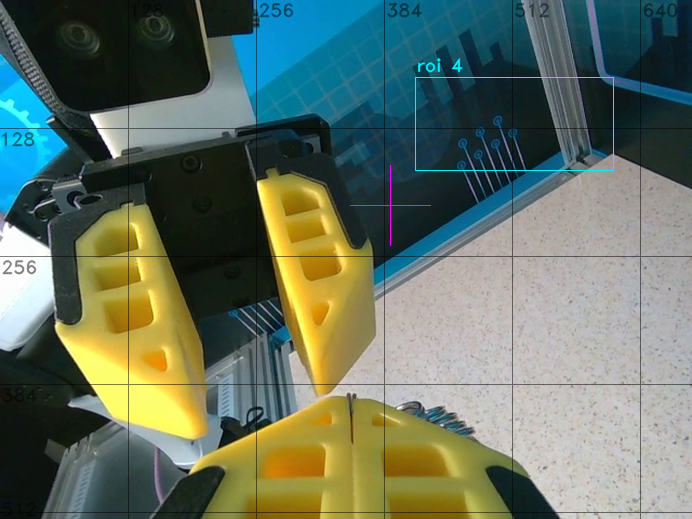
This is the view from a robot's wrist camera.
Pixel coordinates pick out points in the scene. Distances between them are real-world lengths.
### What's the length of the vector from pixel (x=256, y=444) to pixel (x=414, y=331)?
25.8 inches

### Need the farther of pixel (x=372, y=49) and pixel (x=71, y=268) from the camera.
pixel (x=372, y=49)

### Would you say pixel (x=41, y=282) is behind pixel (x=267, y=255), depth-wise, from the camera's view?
yep

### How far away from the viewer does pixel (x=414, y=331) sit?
27.8 inches

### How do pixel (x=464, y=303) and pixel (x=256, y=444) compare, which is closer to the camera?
pixel (x=256, y=444)

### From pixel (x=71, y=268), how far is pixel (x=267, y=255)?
2.9 inches

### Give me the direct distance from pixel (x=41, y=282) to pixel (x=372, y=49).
22.0 inches

